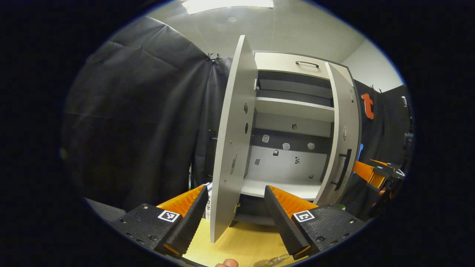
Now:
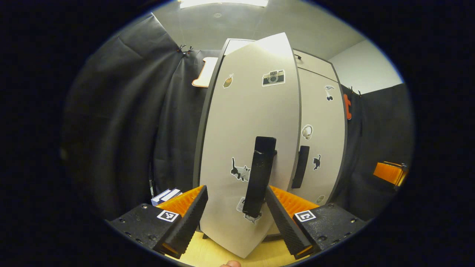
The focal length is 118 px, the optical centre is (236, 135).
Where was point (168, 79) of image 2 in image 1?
[204, 86]
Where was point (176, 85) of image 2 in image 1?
[212, 92]
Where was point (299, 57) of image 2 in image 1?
[316, 65]
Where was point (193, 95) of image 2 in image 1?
hidden
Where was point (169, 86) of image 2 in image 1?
[206, 93]
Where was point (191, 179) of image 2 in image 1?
hidden
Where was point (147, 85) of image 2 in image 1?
[186, 94]
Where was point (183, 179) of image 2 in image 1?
hidden
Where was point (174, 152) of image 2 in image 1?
[213, 150]
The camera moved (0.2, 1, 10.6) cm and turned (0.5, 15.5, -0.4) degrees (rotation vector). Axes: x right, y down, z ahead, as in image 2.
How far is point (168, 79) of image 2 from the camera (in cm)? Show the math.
In image 1: (204, 86)
Lens distortion: too large to triangulate
Depth ≈ 63.6 cm
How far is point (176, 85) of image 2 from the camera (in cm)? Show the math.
In image 1: (212, 92)
Lens distortion: too large to triangulate
Depth ≈ 68.8 cm
